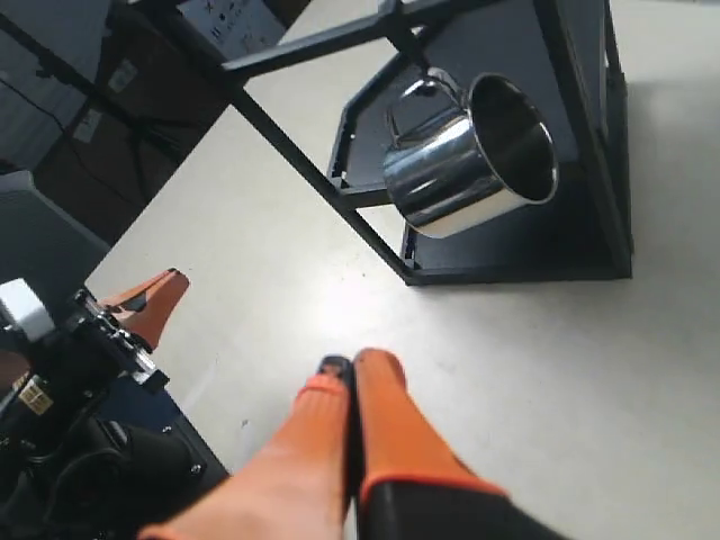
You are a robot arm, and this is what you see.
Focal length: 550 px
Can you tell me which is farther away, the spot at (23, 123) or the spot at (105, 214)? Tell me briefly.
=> I'd go with the spot at (105, 214).
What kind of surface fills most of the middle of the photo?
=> A pale, smooth, flat surface
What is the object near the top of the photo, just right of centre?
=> It is a metal mug with a handle.
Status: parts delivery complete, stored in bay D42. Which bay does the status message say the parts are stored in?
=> The parts are stored in bay D42.
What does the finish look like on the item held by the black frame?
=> It is shiny and mirror-like, with light and dark reflections.
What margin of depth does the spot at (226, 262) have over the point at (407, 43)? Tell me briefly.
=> Something like 49.0 centimetres.
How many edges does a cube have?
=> Twelve edges
